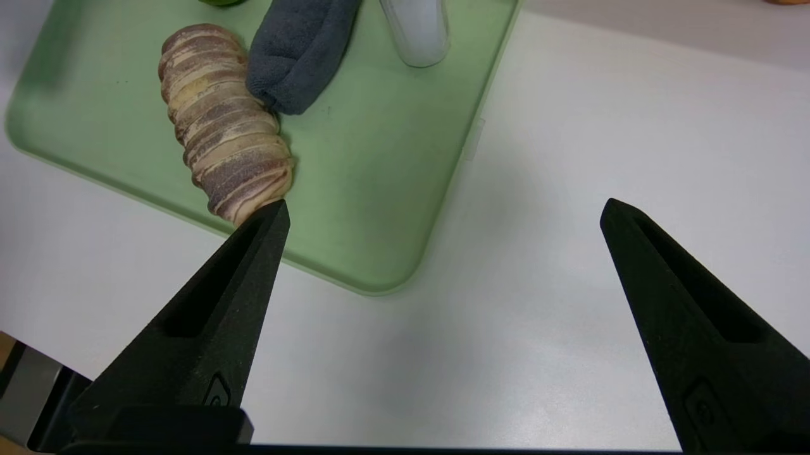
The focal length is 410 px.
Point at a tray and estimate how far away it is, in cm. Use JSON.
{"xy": [378, 136], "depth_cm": 29.5}
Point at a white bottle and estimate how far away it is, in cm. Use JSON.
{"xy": [420, 38], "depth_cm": 26.1}
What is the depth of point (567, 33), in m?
0.28
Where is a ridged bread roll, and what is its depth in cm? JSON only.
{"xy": [237, 160], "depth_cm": 26.6}
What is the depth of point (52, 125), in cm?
34.8
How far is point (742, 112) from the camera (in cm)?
25.7
